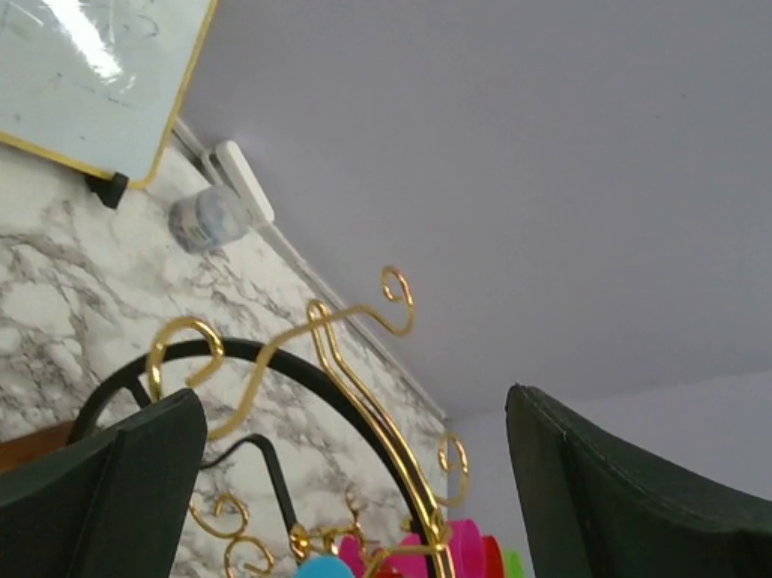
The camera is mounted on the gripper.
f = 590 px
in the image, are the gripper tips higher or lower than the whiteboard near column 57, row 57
lower
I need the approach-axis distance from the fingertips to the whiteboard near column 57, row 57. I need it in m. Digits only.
0.346
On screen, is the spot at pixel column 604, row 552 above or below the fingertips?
below
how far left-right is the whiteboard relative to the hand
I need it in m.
left by 0.229
